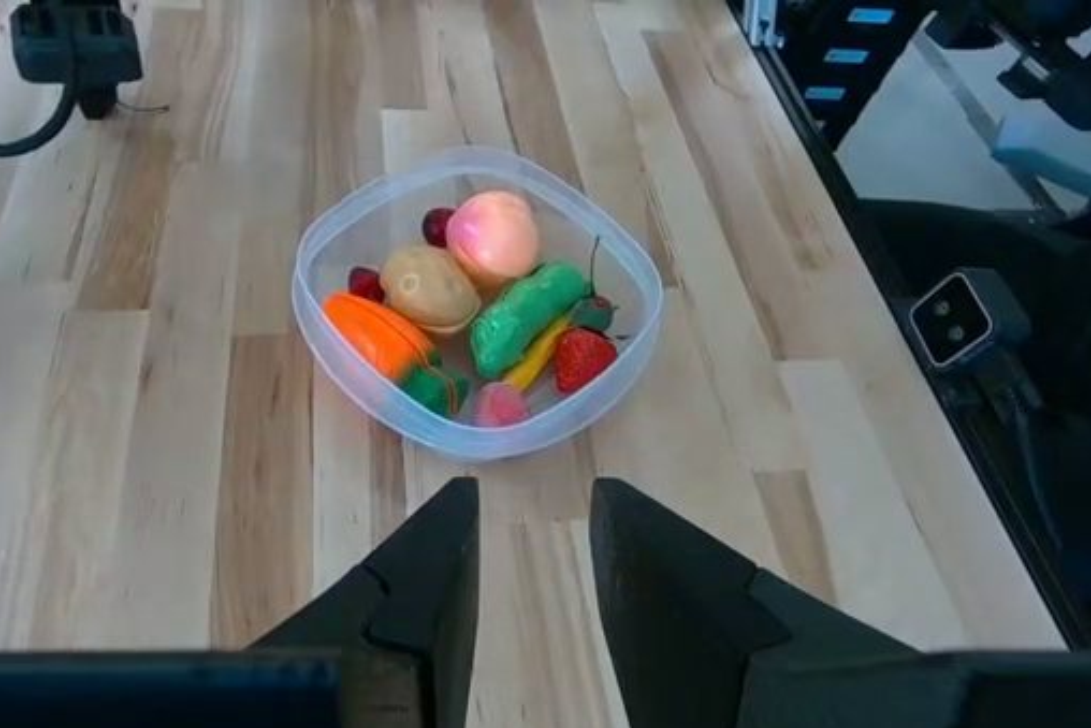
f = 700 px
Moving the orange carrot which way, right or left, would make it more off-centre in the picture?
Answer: left
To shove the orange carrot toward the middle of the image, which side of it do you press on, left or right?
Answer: left
